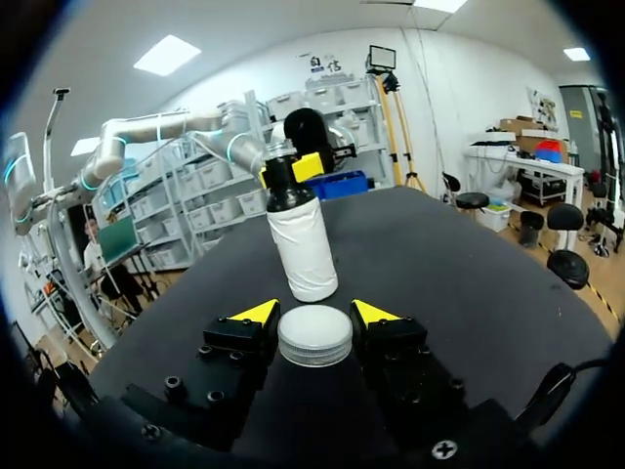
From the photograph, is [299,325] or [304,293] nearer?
[299,325]

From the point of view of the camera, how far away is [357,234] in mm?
430

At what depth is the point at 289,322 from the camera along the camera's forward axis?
0.317ft

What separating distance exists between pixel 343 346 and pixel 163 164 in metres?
2.721

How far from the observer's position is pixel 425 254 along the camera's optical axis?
0.932 ft

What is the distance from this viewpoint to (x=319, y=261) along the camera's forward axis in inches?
9.42

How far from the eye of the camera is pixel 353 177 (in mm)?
1913

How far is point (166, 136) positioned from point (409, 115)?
2.328 m

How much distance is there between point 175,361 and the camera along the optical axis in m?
0.170

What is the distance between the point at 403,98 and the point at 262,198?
1935mm

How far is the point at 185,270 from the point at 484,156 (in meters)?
3.803

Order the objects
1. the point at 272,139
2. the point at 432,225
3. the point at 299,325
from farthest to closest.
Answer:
the point at 272,139
the point at 432,225
the point at 299,325

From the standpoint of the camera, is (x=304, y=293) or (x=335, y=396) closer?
(x=335, y=396)

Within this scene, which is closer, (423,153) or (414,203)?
(414,203)

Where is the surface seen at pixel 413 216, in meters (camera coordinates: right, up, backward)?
(0.224, 0.035, -0.443)

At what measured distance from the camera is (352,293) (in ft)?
0.820

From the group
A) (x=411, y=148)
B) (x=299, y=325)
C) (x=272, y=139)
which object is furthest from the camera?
(x=411, y=148)

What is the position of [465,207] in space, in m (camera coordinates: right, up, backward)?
(1.117, 0.179, -1.256)

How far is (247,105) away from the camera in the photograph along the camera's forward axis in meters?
1.602

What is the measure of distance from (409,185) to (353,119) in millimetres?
909

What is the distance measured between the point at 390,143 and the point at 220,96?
2142mm

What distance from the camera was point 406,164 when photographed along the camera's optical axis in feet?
6.785

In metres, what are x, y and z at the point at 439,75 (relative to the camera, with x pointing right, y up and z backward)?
(1.503, 1.909, -1.633)
